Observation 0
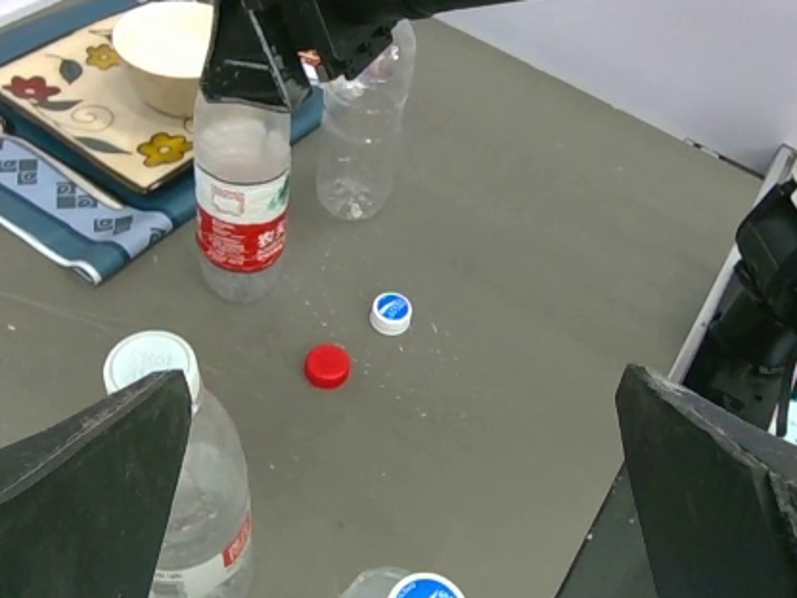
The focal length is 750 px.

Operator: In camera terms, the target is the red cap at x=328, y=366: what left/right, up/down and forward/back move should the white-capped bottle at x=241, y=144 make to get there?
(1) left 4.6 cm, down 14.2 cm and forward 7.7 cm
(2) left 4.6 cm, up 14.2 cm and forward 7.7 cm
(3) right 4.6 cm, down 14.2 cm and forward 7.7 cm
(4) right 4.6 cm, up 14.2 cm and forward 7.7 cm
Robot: 3
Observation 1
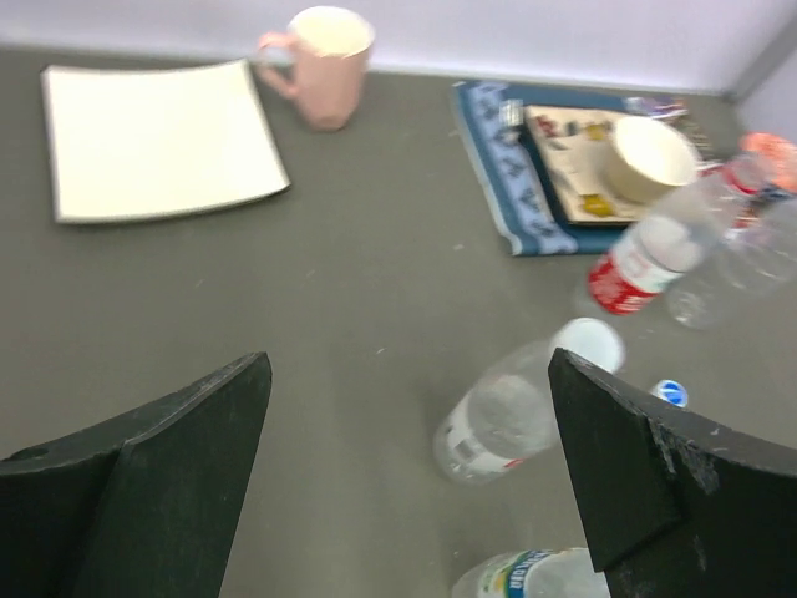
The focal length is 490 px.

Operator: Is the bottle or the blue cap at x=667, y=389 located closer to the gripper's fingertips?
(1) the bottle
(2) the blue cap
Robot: 1
